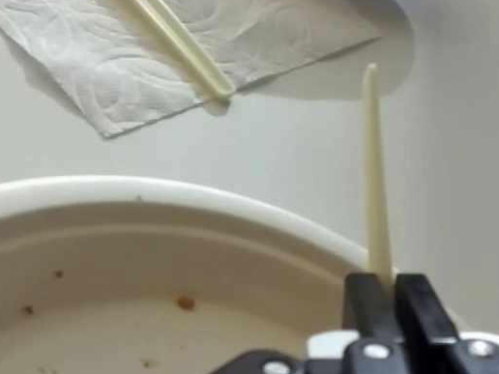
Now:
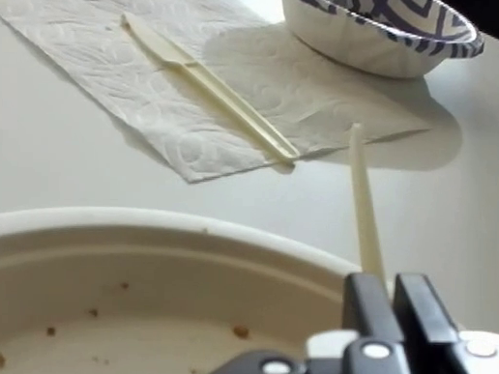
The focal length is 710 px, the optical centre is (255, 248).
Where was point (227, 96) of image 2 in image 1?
[152, 4]
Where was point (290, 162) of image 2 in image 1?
[225, 99]
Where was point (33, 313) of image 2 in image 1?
out of view
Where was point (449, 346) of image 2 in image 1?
on the gripper
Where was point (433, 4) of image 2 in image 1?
out of view
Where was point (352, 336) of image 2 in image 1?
on the gripper
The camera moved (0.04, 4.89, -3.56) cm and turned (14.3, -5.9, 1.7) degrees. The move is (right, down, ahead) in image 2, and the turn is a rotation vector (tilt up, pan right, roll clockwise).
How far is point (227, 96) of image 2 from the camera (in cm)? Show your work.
Same point in image 1: (152, 4)
Lens distortion: small
Without the rotation = (152, 4) rotated by (-14.3, 5.9, -1.7) degrees = (225, 193)
Disparity in y = 193 - 96 = 97 px
Pixels from centre = 193 - 248 = -55 px
Depth = (focal length * move down - pixels from centre * move ahead) / disparity = (710 * 4.89 - (-55) * (-3.56)) / 97 = (3471.9 - 195.8) / 97 = 3276.1 / 97 = 33.8 cm
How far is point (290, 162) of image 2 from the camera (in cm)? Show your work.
Same point in image 1: (225, 99)
Lens distortion: small
Without the rotation = (225, 99) rotated by (-14.3, 5.9, -1.7) degrees = (297, 278)
Disparity in y = 278 - 162 = 116 px
Pixels from centre = 278 - 248 = 30 px
Depth = (focal length * move down - pixels from centre * move ahead) / disparity = (710 * 4.89 - 30 * (-3.56)) / 116 = (3471.9 - (-106.8)) / 116 = 3578.7 / 116 = 30.9 cm
